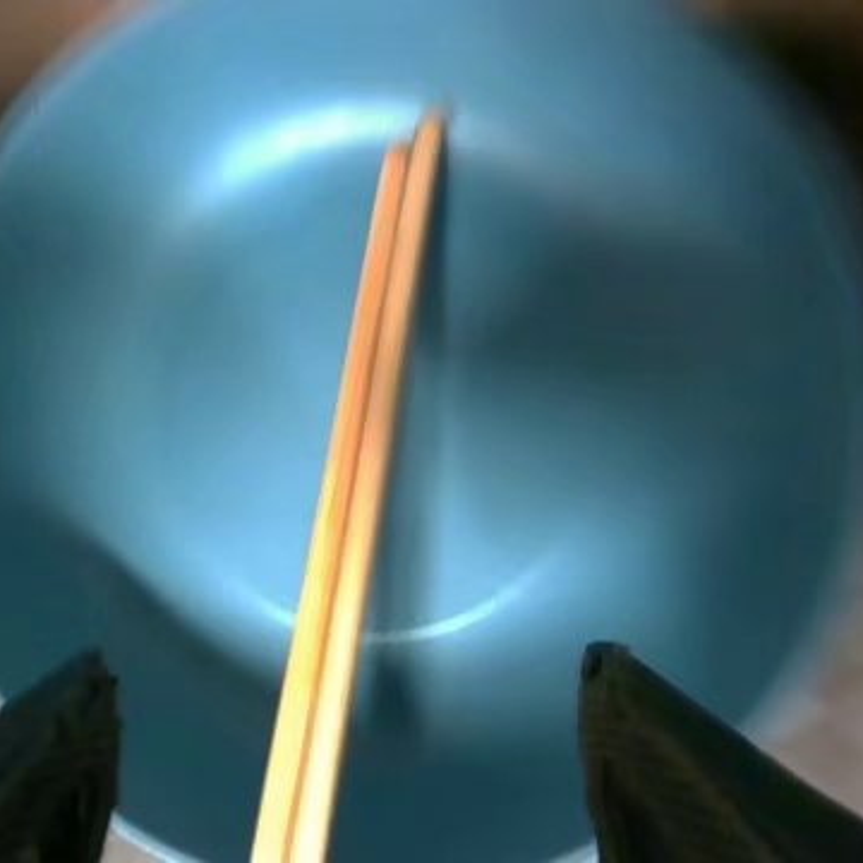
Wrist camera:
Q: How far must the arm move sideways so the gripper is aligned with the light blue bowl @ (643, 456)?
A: 7.3 centimetres to the right
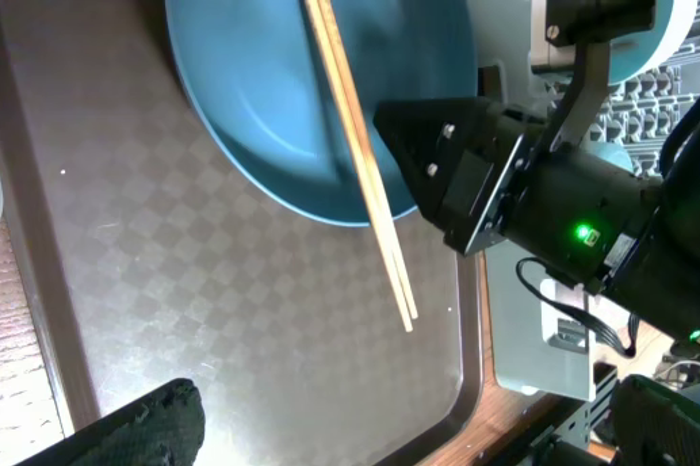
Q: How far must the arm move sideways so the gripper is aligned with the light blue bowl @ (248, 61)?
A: 8.9 centimetres to the left
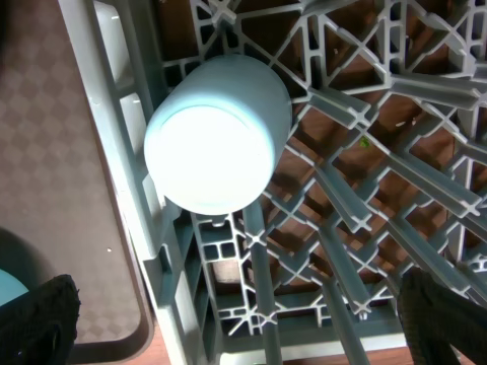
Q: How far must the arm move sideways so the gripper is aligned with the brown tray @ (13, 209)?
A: 17.4 centimetres to the left
